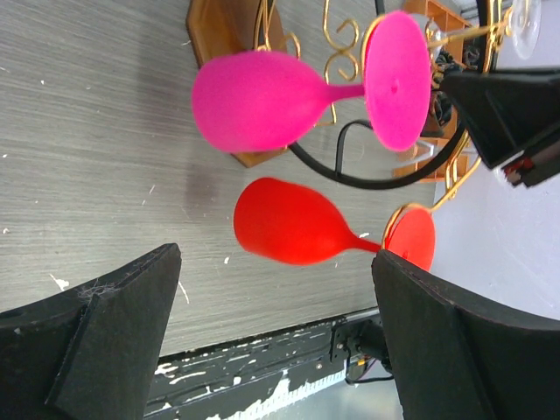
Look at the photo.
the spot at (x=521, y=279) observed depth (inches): 29.8
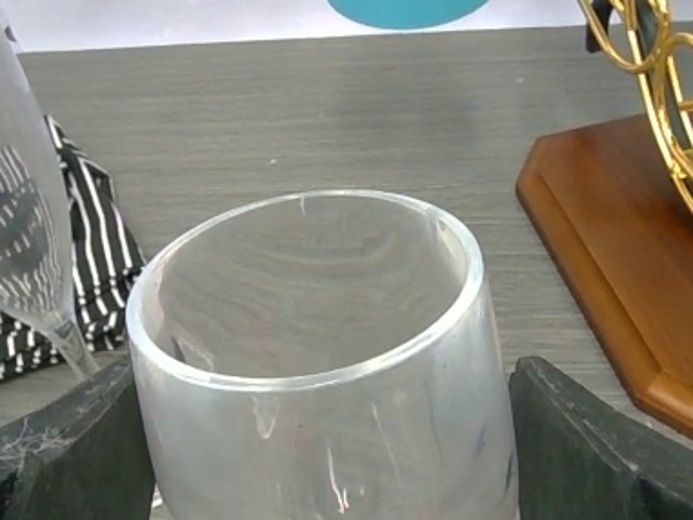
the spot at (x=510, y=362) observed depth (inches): 12.5
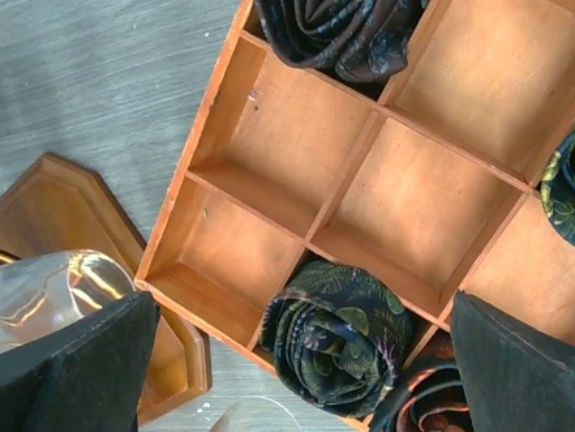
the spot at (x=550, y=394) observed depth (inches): 3.4
